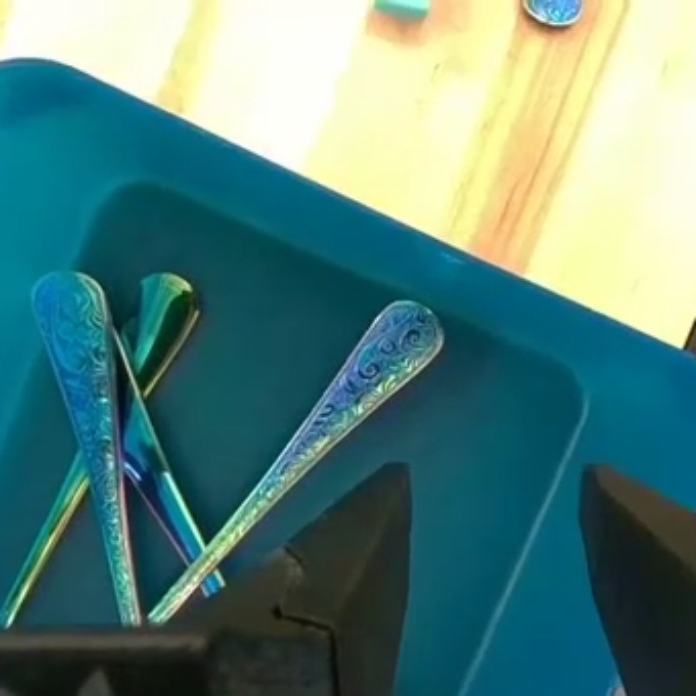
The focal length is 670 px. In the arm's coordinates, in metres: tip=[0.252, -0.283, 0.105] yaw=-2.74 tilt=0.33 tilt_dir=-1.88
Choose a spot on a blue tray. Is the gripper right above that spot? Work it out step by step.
Blue tray: pixel (70, 181)
Spot straight below the gripper: (399, 401)
Error right in the image ≈ -0.091 m
Error up in the image ≈ 0.064 m
Image right, in the arm's axes = (cos(yaw), sin(yaw)) = (cos(-2.74), sin(-2.74)) = (-0.920, -0.391)
Image up, in the arm's axes = (-sin(yaw), cos(yaw)) = (0.391, -0.920)
Move = error right × image right + error up × image up = -0.091 × (-0.920, -0.391) + 0.064 × (0.391, -0.920) = (0.109, -0.023) m
Target = tip + move = (0.252, -0.283) + (0.109, -0.023) = (0.361, -0.306) m
Distance to move = √(0.109² + (-0.023)²) = 0.111 m
Lined up (within 0.02 m)? 0.111 ≥ 0.02, so no
